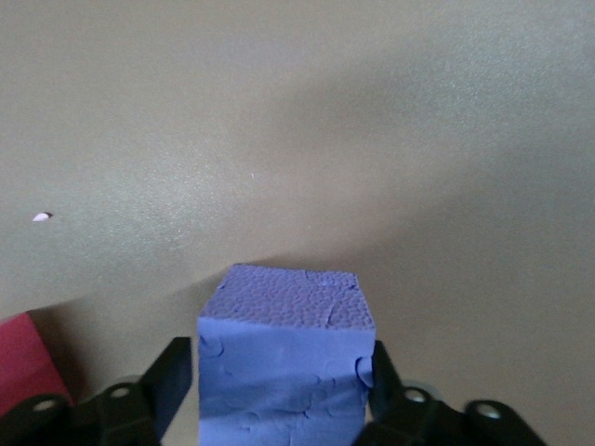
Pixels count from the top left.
Prompt: whether the spot at pixel x=70, y=351 is farther from the viewer than the purple block at pixel x=284, y=345
A: Yes B: No
Response: A

Prompt: distance from camera to the spot at pixel x=116, y=342?
A: 95 mm B: 747 mm C: 375 mm D: 188 mm
Response: D

Prompt: Assess if the spot at pixel x=227, y=326 is at a larger distance from the camera than the spot at pixel x=287, y=137.
A: No B: Yes
Response: A

Prompt: Is the spot at pixel x=57, y=322 out past 140 mm from the camera?
A: Yes B: No
Response: A

Prompt: Can you tell how far the spot at pixel x=272, y=232 is from the camera?
A: 307 mm B: 175 mm
Response: B

Prompt: Based on this photo, what's the distance between the purple block at pixel x=284, y=345 and the spot at pixel x=227, y=326, in mm?
Response: 20 mm

